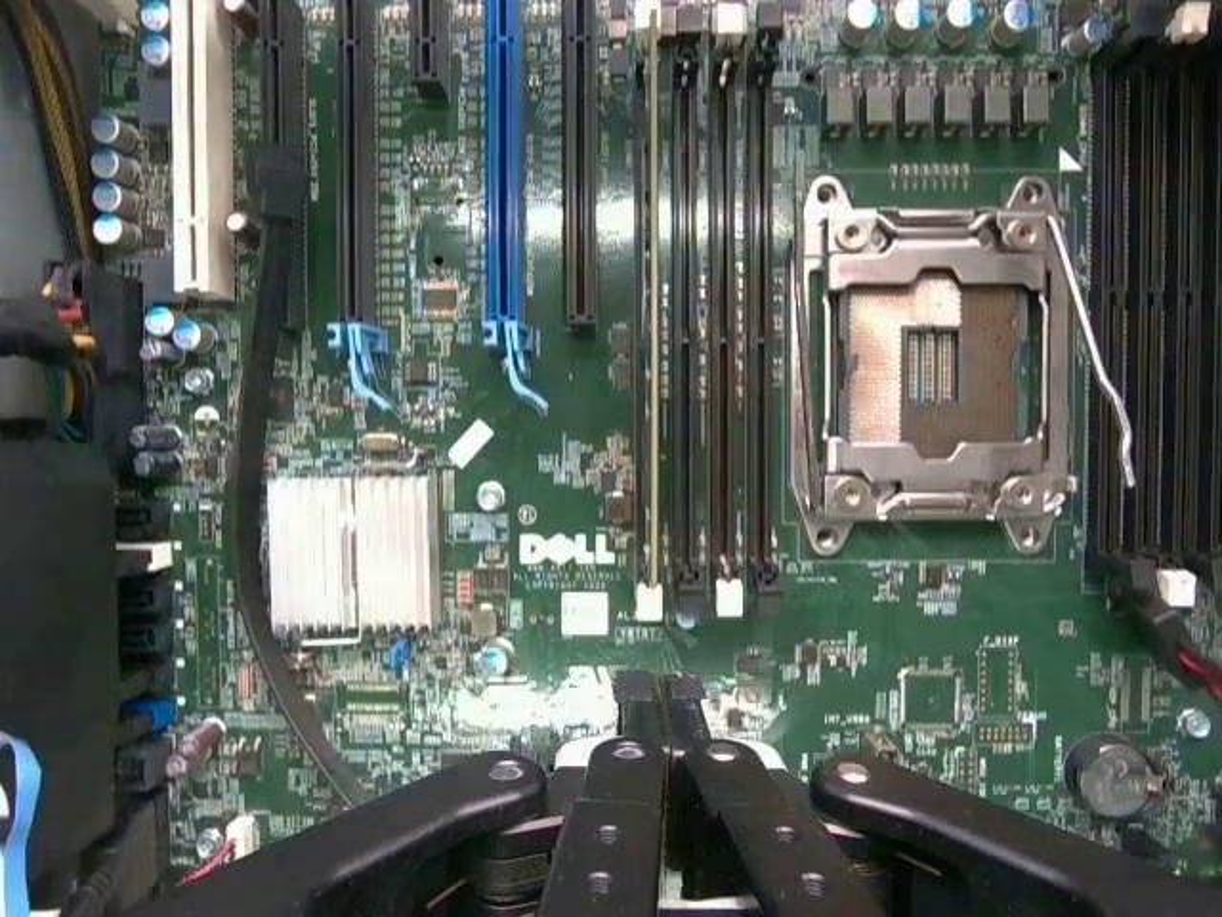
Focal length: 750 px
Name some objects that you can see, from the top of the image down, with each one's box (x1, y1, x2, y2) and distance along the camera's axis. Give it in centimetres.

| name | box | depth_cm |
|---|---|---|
| black expansion slot | [561, 0, 598, 331] | 20.4 |
| white expansion slot | [172, 0, 235, 300] | 19.7 |
| black expansion slot | [336, 0, 376, 325] | 20.5 |
| black plastic part | [411, 0, 451, 101] | 19.9 |
| blue expansion slot | [483, 0, 548, 415] | 19.6 |
| green motherboard | [149, 0, 1222, 875] | 20.8 |
| black expansion slot | [258, 0, 309, 334] | 20.1 |
| black expansion slot | [745, 27, 781, 615] | 20.3 |
| black expansion slot | [666, 40, 710, 617] | 20.5 |
| black plastic part | [1086, 42, 1222, 588] | 20.2 |
| black expansion slot | [705, 52, 739, 579] | 20.5 |
| silver capacitor | [90, 111, 141, 155] | 20.2 |
| silver capacitor | [90, 147, 141, 187] | 20.2 |
| silver CPU socket | [789, 176, 1077, 556] | 20.4 |
| black cable | [225, 218, 372, 806] | 20.4 |
| black plastic part | [0, 432, 118, 881] | 17.0 |
| silver heat sink | [267, 476, 439, 638] | 20.4 |
| silver capacitor | [166, 716, 227, 779] | 20.6 |
| black plastic part | [132, 753, 546, 917] | 8.2 |
| black plastic part | [810, 757, 1222, 917] | 8.4 |

